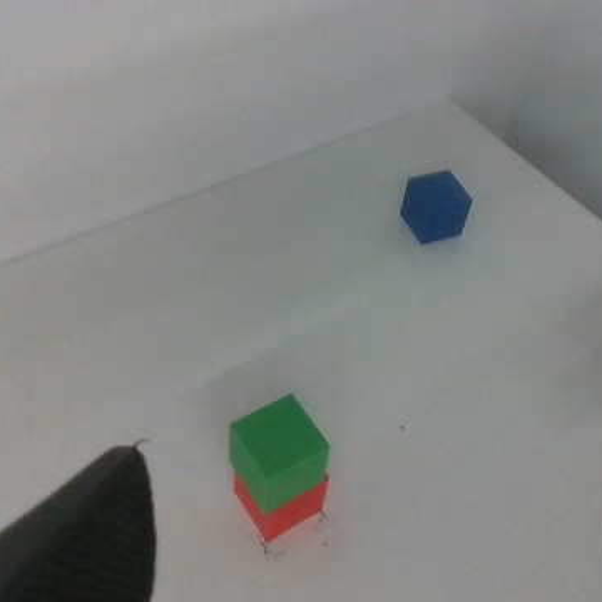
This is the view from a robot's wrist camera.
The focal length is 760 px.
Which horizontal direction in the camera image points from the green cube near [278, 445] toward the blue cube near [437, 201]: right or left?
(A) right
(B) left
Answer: A
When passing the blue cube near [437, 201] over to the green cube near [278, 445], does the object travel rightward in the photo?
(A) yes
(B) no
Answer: B
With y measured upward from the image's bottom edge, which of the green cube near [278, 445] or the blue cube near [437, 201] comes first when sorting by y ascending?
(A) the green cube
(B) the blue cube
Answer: A
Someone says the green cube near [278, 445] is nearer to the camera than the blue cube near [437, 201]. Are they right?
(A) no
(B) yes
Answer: B
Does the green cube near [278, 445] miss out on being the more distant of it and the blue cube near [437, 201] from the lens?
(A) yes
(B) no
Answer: A
